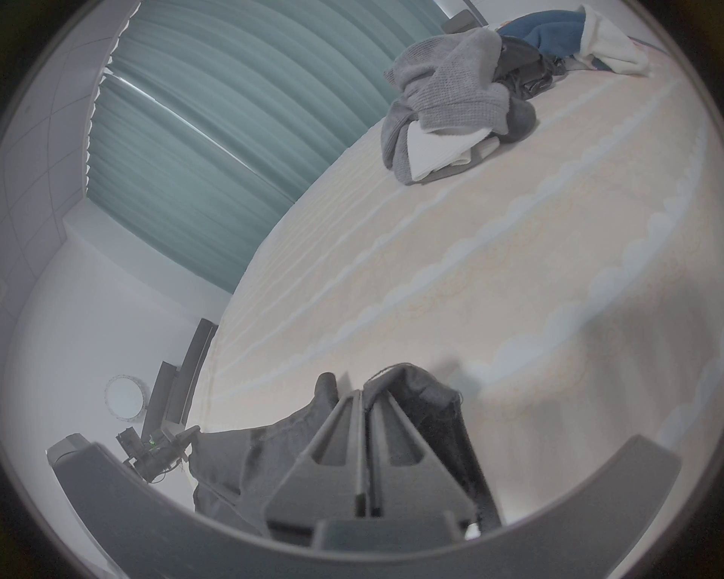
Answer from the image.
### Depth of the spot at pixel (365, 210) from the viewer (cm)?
27.4 centimeters

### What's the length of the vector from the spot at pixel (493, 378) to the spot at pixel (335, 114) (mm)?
1460 millimeters

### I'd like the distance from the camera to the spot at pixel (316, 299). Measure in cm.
24.1 centimeters

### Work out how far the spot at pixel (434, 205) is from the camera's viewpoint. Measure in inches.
6.8 inches

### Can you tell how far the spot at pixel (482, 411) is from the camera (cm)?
7.5 centimeters

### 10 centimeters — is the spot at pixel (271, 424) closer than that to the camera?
no

